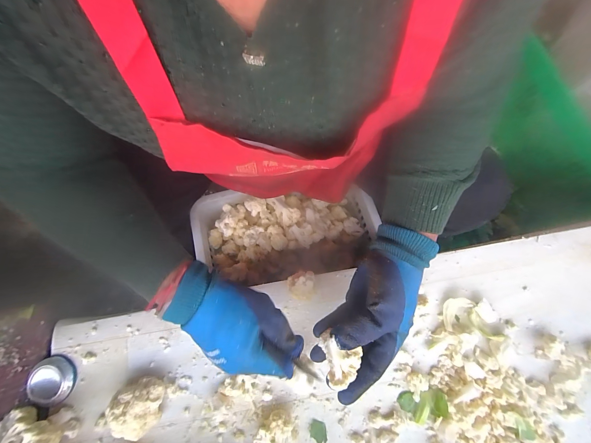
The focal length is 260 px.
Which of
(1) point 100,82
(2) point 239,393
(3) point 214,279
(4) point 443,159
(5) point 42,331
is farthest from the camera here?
(5) point 42,331

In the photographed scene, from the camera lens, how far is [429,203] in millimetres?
302

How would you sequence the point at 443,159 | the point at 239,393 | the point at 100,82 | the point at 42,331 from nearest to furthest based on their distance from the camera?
the point at 100,82, the point at 443,159, the point at 239,393, the point at 42,331

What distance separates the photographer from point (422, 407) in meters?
0.370

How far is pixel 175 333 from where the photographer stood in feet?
1.284

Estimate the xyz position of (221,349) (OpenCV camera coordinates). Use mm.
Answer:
(-72, 124, 253)

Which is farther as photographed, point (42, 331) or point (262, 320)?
point (42, 331)

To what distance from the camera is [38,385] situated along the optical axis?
1.213 feet

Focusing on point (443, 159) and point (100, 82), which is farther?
point (443, 159)

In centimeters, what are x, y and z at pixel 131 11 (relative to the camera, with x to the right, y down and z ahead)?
(-8.9, -11.4, 14.2)

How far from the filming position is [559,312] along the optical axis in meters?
0.427

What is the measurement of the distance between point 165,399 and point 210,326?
21.4 centimetres

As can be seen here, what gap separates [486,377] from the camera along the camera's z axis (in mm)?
387

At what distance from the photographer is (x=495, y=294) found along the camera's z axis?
0.431 metres

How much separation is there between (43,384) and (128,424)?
0.520 feet

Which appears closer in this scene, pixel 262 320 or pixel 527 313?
pixel 262 320

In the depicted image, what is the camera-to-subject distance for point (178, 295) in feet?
0.794

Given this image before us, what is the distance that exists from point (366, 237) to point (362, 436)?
13.91 inches

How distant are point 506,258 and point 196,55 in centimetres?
53.6

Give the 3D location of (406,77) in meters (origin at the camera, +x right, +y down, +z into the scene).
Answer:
(0.084, -0.109, 0.198)

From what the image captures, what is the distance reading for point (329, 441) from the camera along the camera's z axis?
1.198ft

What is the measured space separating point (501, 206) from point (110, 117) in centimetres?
46.3

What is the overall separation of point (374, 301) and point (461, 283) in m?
0.248
